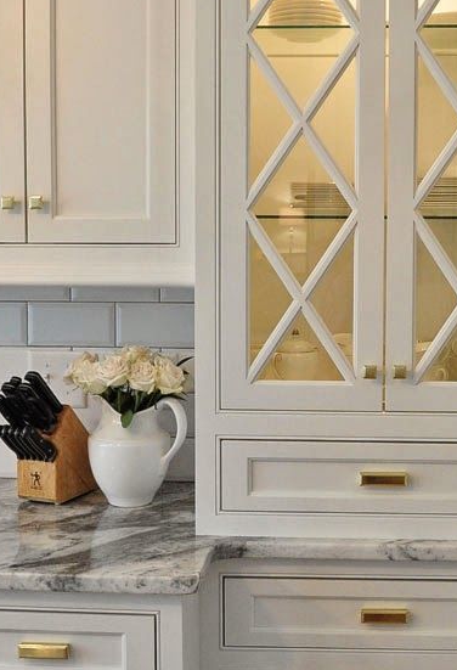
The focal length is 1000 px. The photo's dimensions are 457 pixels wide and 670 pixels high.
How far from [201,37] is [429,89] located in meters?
0.45

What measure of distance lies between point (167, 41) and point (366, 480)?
97 cm

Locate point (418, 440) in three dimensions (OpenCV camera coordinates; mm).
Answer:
(369, 205, 1945)

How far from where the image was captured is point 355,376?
6.38ft

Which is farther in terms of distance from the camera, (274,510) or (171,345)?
(171,345)

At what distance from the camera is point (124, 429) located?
213cm

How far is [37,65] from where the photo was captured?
2.07 meters

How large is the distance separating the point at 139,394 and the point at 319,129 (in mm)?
676

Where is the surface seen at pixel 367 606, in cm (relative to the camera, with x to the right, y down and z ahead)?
(27, 53, 197)

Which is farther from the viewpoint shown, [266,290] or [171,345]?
[171,345]

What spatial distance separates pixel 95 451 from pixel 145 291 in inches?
17.3

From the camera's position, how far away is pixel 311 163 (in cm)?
192

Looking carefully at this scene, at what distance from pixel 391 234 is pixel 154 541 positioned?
29.7 inches

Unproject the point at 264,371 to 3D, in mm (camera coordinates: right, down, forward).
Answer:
(70, 71, 1966)

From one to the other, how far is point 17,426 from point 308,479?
0.67 metres

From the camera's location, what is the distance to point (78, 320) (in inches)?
95.8

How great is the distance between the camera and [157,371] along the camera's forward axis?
2.10 meters

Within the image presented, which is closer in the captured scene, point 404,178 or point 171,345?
point 404,178

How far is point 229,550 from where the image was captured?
1.96m

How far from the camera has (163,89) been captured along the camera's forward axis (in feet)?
6.71

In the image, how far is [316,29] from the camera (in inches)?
74.4
